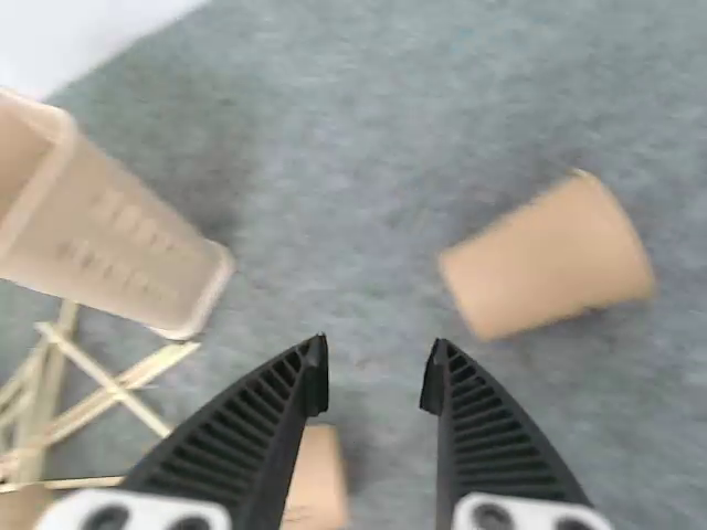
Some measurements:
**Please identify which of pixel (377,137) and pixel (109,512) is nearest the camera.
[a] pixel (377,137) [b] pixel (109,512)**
b

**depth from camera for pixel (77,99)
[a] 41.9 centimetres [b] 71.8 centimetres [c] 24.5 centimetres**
a

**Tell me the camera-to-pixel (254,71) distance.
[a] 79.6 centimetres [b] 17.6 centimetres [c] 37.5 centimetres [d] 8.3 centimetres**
c

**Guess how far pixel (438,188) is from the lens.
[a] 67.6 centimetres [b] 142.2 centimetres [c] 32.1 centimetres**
c

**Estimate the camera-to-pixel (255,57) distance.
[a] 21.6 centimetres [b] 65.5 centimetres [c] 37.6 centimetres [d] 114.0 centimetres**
c

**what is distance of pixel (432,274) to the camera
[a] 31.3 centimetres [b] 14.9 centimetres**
a

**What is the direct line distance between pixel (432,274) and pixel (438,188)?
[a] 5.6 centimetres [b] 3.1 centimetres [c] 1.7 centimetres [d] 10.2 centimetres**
a

